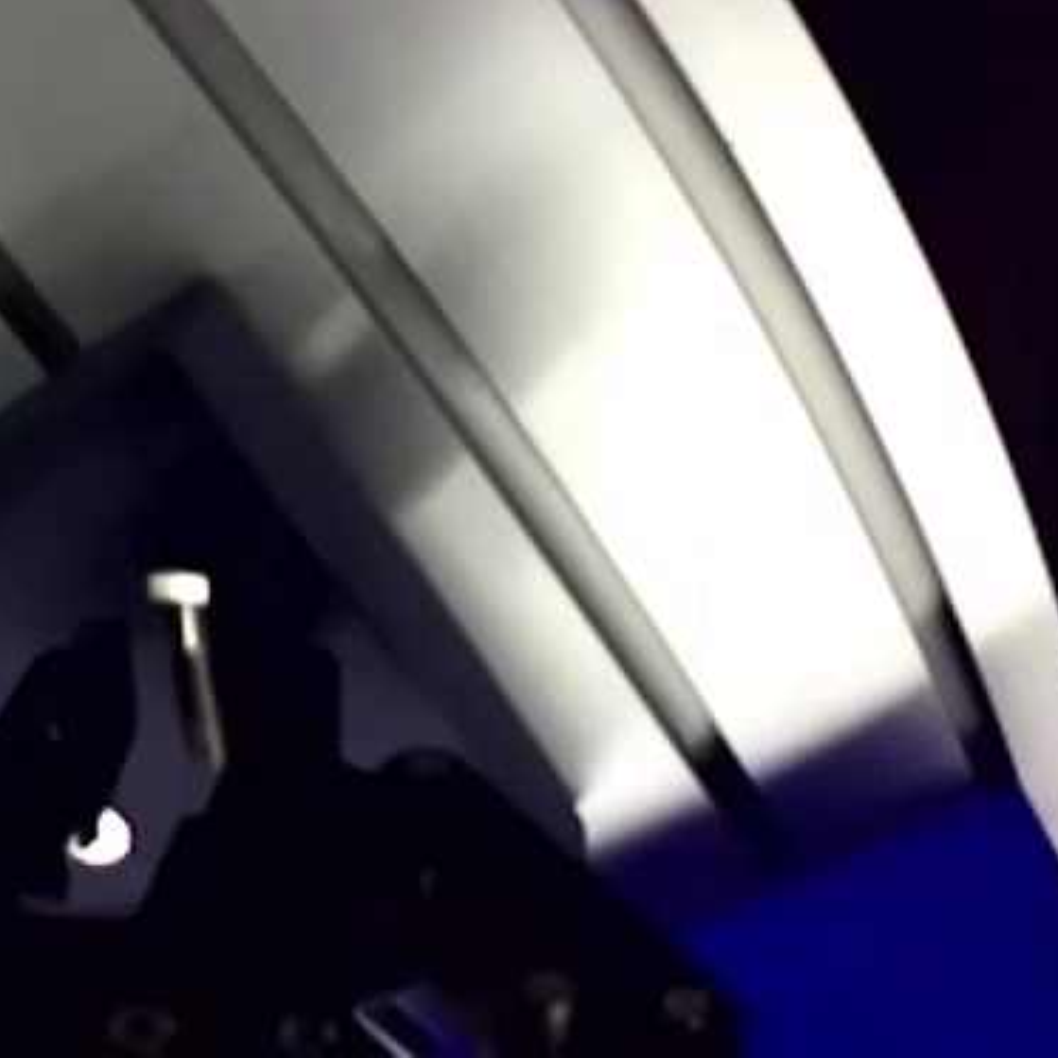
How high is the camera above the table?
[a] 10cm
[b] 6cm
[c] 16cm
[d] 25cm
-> [c]
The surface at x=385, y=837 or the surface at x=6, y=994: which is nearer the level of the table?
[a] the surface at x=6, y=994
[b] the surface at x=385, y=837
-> [b]
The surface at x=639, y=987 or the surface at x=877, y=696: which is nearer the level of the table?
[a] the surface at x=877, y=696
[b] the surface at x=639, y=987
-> [a]
